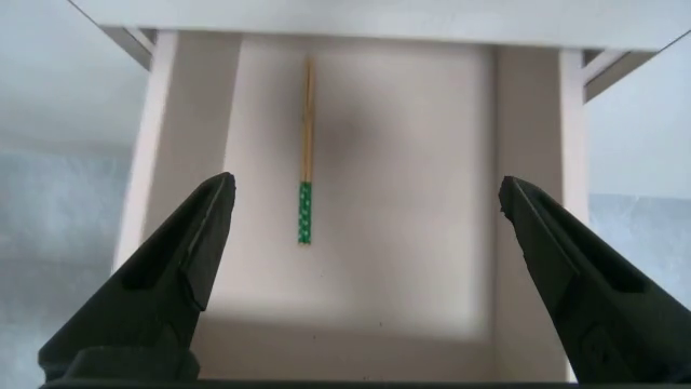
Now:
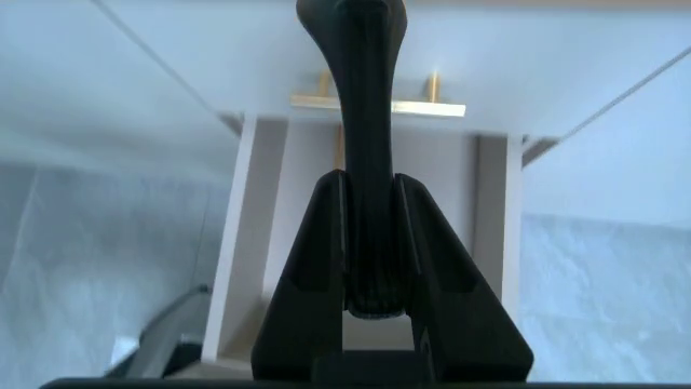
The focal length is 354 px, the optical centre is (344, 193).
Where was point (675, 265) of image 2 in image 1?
out of view
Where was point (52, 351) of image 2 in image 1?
out of view
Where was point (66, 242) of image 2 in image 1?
out of view
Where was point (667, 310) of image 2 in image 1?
out of view
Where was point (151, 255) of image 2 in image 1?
[83, 262]
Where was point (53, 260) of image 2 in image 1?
out of view
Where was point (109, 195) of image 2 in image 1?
[27, 189]
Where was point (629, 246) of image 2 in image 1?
[649, 233]
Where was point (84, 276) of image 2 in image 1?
out of view
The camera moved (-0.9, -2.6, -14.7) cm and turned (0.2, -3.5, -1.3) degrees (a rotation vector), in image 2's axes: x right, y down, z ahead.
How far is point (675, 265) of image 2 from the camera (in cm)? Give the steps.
Match in image 1: out of view, so can't triangulate
Estimated depth ≈ 80.2 cm
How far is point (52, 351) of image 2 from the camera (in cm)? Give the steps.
Match in image 1: out of view, so can't triangulate
Estimated depth ≈ 95.1 cm
